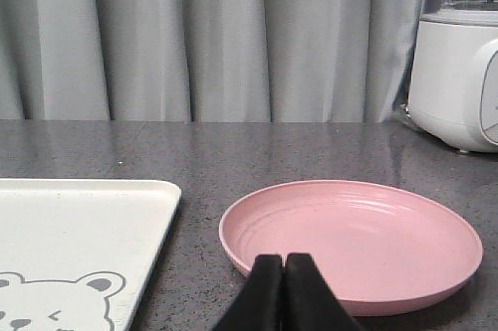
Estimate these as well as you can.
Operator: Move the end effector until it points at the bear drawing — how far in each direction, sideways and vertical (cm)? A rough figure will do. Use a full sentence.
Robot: Aligning the claw with the bear drawing in the tool frame takes 16cm left and 13cm down.
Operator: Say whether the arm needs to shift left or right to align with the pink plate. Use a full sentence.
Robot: Horizontally, the pink plate is offset from the gripper to the right.
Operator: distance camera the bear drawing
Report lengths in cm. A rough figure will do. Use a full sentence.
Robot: The distance from the camera to the bear drawing is 30cm.
